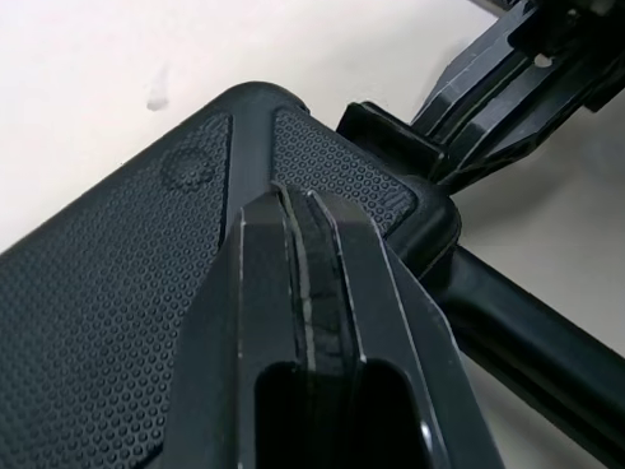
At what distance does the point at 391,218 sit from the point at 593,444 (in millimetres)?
73

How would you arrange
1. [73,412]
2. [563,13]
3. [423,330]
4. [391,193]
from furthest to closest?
[563,13] > [391,193] > [73,412] > [423,330]

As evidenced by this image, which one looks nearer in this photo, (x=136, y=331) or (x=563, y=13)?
(x=136, y=331)

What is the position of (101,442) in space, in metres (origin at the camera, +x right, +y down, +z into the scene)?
(-0.035, 0.035, 0.082)

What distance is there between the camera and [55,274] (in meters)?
0.097

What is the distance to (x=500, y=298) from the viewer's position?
4.78 inches

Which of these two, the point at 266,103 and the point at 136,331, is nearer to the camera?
the point at 136,331

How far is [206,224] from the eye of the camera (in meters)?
0.101

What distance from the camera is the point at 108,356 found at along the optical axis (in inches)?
3.43

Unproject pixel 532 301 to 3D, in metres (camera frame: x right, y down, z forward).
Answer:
(0.053, 0.016, 0.123)

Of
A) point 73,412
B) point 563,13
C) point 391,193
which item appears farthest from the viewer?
point 563,13

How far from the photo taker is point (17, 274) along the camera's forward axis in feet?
0.321

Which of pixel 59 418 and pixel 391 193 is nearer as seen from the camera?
pixel 59 418

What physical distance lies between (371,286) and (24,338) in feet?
0.219

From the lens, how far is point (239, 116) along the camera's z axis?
0.388 feet

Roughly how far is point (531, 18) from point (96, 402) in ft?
0.524

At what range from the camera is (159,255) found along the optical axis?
9.7 cm

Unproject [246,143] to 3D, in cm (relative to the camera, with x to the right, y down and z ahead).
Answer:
(-1.5, -2.1, 11.3)

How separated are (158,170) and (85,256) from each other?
0.081ft

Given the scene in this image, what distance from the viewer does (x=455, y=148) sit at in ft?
0.476

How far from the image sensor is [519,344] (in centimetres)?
12.0

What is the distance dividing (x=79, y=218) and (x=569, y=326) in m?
0.115
